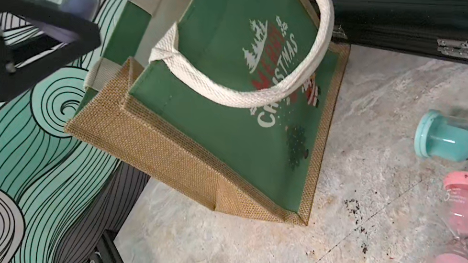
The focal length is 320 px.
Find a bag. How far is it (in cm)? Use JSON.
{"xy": [241, 137], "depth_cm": 32.8}
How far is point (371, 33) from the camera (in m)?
0.401
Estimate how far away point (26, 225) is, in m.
0.645
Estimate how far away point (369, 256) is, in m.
0.327
